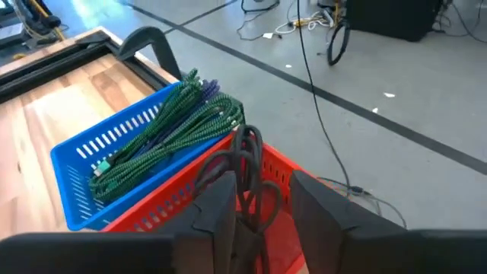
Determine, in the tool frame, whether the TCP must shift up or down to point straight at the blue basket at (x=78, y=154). down
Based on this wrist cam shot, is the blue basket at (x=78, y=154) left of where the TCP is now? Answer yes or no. yes
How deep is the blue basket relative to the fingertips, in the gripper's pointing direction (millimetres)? 137 millimetres
